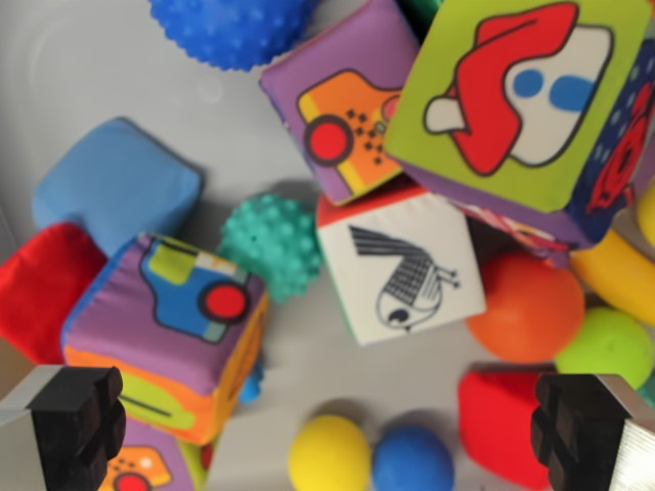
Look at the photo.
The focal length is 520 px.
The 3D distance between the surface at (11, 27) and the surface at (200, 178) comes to 5.7 inches.
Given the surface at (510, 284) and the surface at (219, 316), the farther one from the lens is the surface at (510, 284).
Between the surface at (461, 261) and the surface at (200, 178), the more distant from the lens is the surface at (200, 178).
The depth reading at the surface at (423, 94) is 8.0 inches.
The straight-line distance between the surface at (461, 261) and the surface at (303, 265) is 3.6 inches.
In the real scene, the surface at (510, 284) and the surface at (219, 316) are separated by 6.6 inches, point to point.
